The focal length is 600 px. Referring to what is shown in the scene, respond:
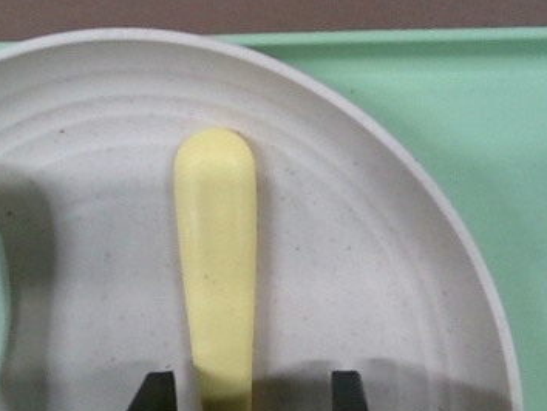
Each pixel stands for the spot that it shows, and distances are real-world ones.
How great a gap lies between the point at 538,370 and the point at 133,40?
0.463 feet

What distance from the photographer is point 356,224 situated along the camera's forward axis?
16.6cm

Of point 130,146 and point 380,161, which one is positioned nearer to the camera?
point 380,161

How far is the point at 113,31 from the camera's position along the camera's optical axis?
0.147 meters

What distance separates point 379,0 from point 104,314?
12.1 centimetres

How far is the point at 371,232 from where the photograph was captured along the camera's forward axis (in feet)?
0.543

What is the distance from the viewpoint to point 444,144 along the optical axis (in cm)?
16.7

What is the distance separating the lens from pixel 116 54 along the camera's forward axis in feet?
0.501

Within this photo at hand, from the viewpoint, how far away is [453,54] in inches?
6.53

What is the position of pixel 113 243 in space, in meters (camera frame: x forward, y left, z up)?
(0.174, 0.046, -0.011)

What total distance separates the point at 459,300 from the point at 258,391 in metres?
0.062

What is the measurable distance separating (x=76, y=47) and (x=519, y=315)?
139mm

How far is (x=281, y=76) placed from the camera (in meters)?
0.144

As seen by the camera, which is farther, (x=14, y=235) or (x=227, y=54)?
(x=14, y=235)

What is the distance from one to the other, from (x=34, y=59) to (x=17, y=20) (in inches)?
1.55

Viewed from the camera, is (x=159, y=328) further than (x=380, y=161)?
Yes

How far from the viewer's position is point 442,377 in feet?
0.536

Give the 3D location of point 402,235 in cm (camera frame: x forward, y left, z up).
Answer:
(16.0, -3.5, -0.8)

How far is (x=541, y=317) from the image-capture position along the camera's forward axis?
0.167m

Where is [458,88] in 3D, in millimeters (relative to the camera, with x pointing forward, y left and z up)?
(166, -52, 33)
